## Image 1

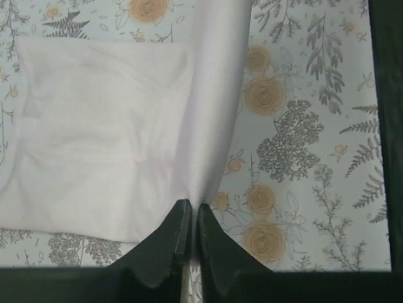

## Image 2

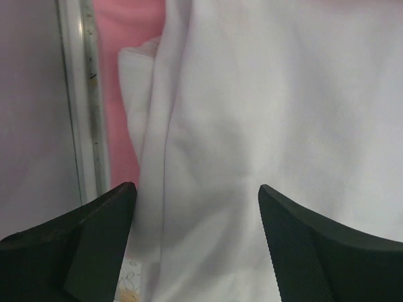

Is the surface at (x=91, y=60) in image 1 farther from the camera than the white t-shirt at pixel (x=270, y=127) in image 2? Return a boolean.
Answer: true
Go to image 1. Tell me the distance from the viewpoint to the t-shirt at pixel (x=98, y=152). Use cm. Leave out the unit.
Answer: 36.8
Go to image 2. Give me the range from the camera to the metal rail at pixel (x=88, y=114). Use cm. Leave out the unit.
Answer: 19.4
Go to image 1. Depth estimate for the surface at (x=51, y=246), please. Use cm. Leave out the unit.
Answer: 35.5
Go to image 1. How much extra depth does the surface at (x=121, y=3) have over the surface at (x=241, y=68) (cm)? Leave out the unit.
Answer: 24.7
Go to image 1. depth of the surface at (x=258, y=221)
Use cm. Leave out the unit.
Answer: 32.9
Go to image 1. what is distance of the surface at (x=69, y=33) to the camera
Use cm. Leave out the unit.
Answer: 40.5
